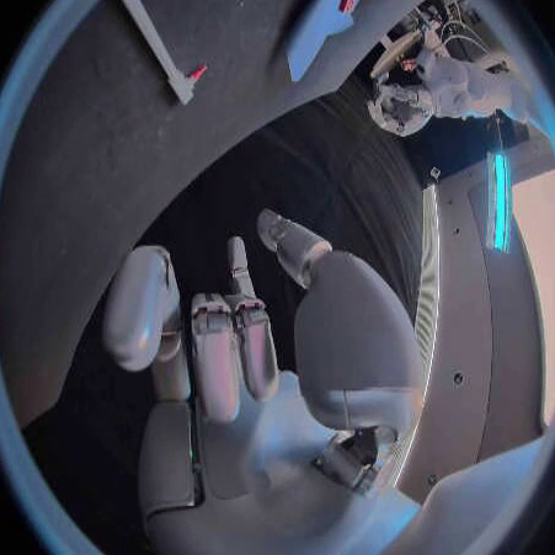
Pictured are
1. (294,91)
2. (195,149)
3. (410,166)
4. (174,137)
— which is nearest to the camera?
(174,137)

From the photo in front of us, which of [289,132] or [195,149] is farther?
[289,132]

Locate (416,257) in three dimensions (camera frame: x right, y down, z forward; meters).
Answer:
(1.562, -0.177, 1.478)

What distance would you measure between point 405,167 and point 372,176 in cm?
109.7

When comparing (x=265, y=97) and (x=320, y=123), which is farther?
(x=320, y=123)

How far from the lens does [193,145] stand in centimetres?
20.4

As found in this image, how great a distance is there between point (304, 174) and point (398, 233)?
1076 mm

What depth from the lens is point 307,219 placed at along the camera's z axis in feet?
2.728

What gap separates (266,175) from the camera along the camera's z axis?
2.470ft

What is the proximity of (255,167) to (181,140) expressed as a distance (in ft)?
2.040

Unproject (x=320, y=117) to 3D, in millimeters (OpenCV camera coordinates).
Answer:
(317, -955, 996)

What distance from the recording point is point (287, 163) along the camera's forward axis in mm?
819

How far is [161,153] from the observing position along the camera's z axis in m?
0.157

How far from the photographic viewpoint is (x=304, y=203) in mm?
837

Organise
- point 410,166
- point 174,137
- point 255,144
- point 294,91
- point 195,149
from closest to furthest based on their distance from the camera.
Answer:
1. point 174,137
2. point 195,149
3. point 294,91
4. point 255,144
5. point 410,166

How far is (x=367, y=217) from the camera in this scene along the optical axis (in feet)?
3.550

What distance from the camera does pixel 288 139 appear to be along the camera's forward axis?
84.9cm

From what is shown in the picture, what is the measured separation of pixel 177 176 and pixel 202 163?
0.058 metres

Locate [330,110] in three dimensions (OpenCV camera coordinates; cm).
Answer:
(42.9, -109.9, 105.7)

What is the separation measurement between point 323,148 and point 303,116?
23.2 centimetres

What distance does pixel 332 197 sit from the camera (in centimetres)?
93.9

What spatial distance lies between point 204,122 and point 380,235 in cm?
133.0
